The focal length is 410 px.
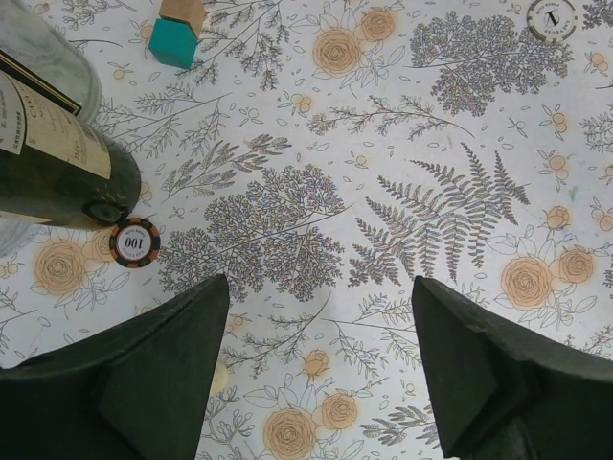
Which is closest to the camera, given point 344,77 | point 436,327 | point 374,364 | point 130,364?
point 130,364

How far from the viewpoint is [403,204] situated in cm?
32.0

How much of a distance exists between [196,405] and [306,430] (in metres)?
0.22

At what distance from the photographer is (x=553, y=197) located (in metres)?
0.32

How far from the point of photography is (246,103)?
335mm

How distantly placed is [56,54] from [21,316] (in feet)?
0.66

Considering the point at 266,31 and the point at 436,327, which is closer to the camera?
the point at 436,327

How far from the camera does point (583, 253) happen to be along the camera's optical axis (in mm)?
309

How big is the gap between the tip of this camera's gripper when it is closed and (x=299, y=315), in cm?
17.3

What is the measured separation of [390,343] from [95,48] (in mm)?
338

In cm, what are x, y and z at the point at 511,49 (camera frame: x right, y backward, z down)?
(16.9, -32.9, -14.8)

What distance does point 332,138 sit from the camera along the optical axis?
32.9 cm

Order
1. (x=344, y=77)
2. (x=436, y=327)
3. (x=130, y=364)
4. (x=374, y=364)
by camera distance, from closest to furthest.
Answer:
(x=130, y=364)
(x=436, y=327)
(x=374, y=364)
(x=344, y=77)

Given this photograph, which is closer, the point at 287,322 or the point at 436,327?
the point at 436,327

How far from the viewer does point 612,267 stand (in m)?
0.31

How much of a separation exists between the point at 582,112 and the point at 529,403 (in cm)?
33.9

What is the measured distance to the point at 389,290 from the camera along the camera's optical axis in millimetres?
314

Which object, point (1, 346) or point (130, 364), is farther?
point (1, 346)

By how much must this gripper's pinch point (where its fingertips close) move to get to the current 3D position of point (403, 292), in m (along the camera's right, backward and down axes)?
(0.071, -0.165, 0.028)

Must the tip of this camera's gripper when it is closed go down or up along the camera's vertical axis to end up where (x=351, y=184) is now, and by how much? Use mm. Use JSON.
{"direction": "up", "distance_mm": 56}

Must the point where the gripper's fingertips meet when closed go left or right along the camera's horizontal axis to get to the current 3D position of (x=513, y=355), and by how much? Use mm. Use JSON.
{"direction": "right", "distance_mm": 35}

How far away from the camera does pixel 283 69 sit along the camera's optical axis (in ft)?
1.10

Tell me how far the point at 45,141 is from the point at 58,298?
0.16m

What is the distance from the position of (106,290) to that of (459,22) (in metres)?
0.36

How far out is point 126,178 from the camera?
11.99 inches

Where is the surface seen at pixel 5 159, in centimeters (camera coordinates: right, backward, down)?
(-13.9, -19.5, -3.3)

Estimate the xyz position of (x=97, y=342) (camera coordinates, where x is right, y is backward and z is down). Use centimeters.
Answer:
(-4.3, -8.5, 2.3)
